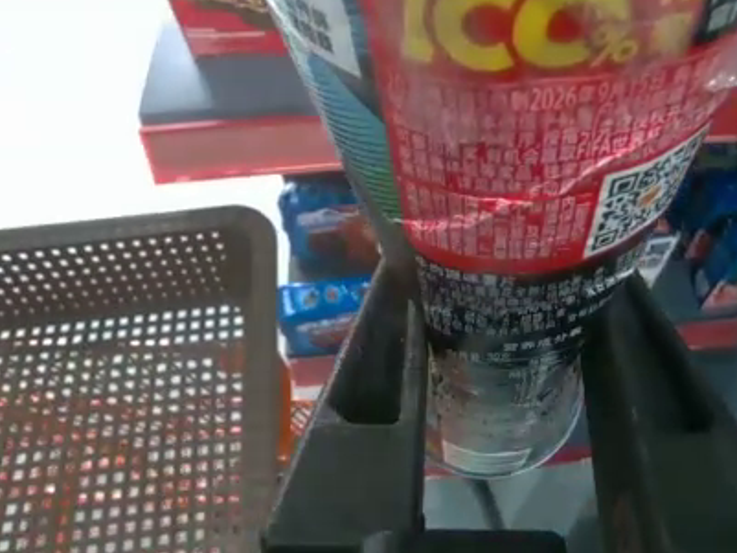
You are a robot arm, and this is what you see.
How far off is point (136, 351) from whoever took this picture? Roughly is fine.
48 cm.
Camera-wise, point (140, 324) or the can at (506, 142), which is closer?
The can at (506, 142).
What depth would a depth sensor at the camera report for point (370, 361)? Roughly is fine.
9 cm.
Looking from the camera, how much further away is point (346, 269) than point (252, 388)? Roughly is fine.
40 cm.
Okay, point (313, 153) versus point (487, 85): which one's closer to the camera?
Point (487, 85).
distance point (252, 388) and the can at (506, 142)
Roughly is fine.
36 cm.
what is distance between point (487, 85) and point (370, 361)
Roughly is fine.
5 cm.
